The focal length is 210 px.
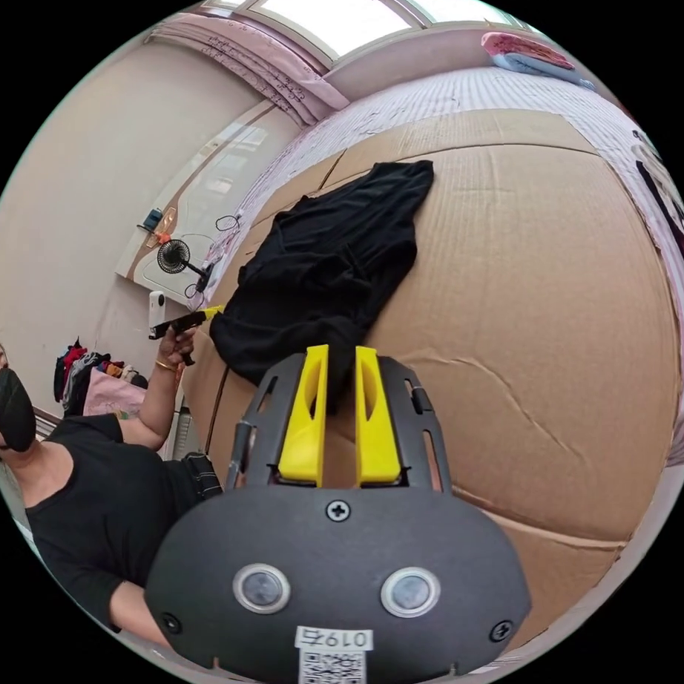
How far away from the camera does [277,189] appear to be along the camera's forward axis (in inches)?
36.43

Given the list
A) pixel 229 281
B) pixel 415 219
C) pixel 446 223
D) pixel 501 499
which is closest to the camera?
pixel 501 499

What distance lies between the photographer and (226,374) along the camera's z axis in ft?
1.547

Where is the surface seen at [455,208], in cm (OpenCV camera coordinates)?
(16.1, -19.2, 23.9)

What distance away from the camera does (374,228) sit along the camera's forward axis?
30.2cm

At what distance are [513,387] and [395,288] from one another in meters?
0.173

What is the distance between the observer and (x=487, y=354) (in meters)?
0.164

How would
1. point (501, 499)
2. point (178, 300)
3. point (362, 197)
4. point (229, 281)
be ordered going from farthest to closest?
point (178, 300), point (229, 281), point (362, 197), point (501, 499)

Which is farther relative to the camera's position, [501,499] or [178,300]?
[178,300]

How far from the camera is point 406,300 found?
0.780 feet

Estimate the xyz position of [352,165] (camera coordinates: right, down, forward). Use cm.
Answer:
(3.1, -53.3, 50.0)

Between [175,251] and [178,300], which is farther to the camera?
[178,300]

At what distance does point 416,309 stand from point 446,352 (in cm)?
6.1

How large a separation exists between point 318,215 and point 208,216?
1.414 meters

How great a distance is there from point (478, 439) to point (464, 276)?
0.167 metres

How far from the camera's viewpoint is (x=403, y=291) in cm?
24.4

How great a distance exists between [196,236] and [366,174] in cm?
144.0

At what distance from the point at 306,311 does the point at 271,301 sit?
0.368ft

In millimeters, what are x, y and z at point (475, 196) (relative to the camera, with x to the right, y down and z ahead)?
(191, -210, 223)

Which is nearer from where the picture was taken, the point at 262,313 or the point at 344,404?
the point at 344,404

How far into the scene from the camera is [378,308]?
0.826 ft

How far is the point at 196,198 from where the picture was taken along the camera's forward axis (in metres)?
1.154

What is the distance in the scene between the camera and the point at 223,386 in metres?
0.462
